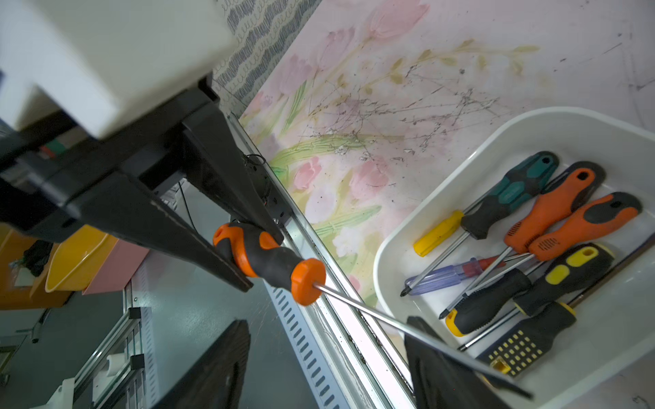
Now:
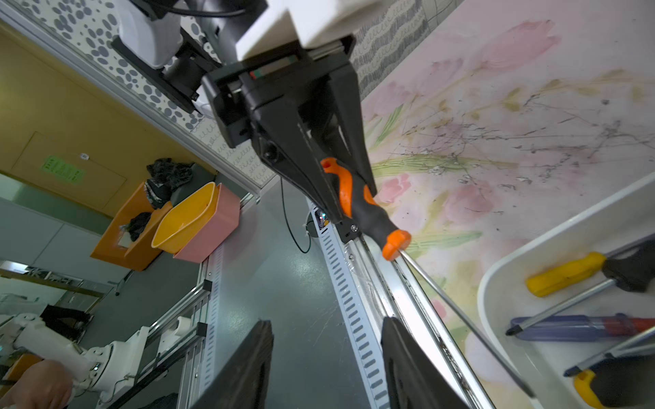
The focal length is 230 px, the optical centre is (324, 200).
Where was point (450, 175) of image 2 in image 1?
[353, 154]
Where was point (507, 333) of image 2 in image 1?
[401, 294]
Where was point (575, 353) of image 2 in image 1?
[448, 297]
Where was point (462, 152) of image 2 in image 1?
[360, 129]
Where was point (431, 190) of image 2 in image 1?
[338, 171]
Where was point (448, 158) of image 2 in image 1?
[350, 136]
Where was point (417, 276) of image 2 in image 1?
[334, 257]
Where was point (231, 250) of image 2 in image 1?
[155, 267]
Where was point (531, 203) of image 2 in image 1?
[415, 173]
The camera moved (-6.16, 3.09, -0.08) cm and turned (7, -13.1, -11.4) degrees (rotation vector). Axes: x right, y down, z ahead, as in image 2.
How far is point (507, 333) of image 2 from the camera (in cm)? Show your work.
In image 1: (401, 294)
Lens distortion: small, but non-square pixels can throw off triangulation
Depth by eye ≈ 23.0 cm
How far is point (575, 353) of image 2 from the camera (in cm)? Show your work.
In image 1: (448, 297)
Lens distortion: small, but non-square pixels can throw off triangulation
Depth by eye ≈ 21.3 cm
